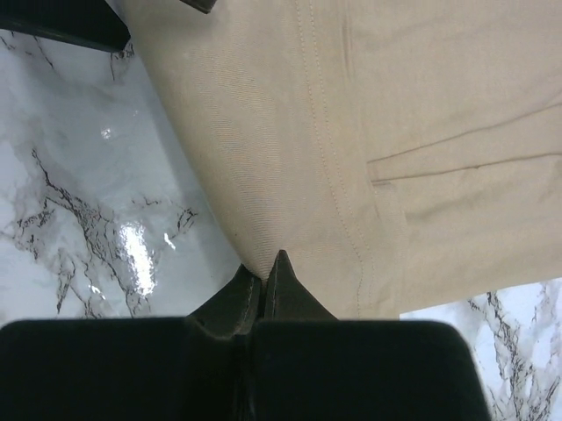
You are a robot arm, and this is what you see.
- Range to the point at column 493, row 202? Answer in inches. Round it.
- 9 inches
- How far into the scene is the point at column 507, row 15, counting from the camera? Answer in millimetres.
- 203 millimetres
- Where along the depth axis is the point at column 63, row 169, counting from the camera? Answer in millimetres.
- 171 millimetres
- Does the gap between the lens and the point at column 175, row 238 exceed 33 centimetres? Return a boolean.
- false
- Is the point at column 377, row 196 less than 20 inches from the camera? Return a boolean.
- true
